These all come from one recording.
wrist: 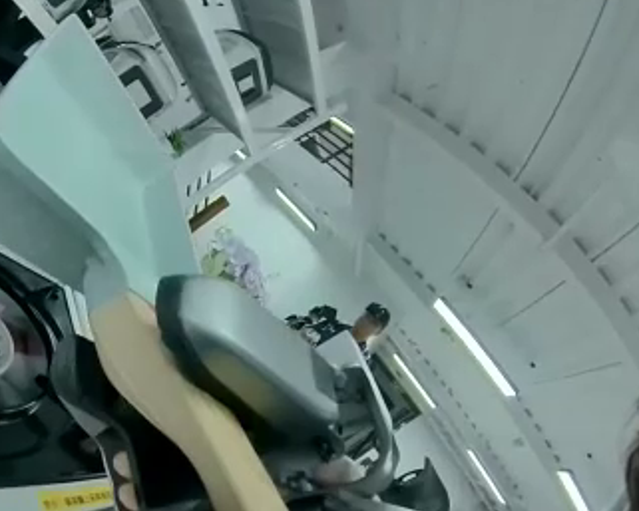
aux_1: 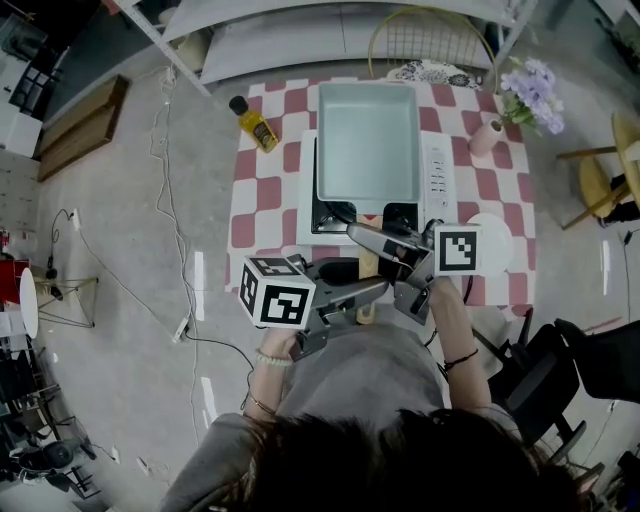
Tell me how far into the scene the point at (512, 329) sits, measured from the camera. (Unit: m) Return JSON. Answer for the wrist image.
{"answer_m": 2.71}
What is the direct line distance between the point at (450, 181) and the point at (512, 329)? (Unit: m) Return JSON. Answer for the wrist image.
{"answer_m": 1.50}
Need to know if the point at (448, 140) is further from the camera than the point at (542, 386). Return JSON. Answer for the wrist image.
{"answer": false}
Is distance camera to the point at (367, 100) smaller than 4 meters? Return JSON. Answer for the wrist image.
{"answer": true}
